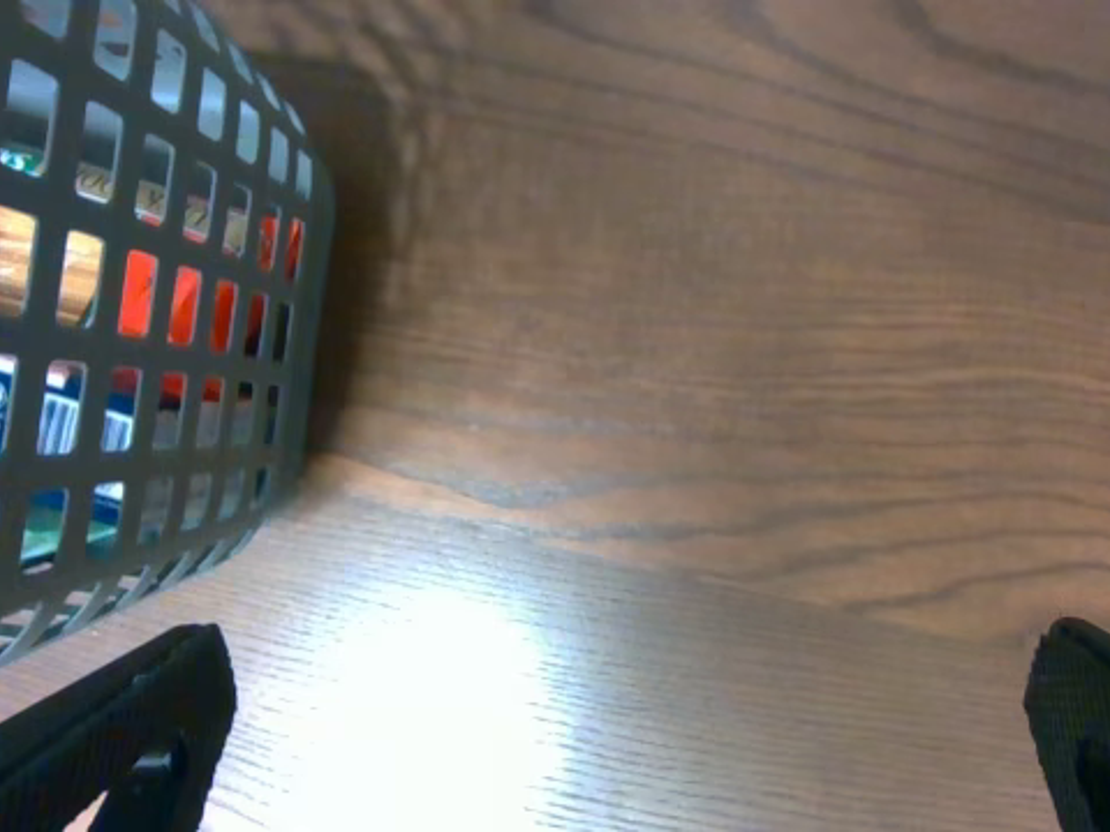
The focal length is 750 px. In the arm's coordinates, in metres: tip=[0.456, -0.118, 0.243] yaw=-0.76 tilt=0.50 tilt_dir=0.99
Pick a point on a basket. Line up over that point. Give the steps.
Basket: pixel (119, 186)
Where the gripper would land: (692, 521)
Gap right in the image ~ -0.160 m
Gap up in the image ~ 0.107 m
Image right, in the arm's axes = (cos(yaw), sin(yaw)) = (cos(-0.76), sin(-0.76)) = (0.725, -0.689)
Image up, in the arm's axes = (-sin(yaw), cos(yaw)) = (0.689, 0.725)
Move = gap right * image right + gap up * image up = -0.160 * (0.725, -0.689) + 0.107 * (0.689, 0.725) = (-0.042, 0.188) m
Goal = tip + move = (0.456, -0.118) + (-0.042, 0.188) = (0.414, 0.070) m
Length of the move = sqrt((-0.042)**2 + 0.188**2) = 0.193 m
Lined up already (within 0.02 m)? 0.193 >= 0.02, so no
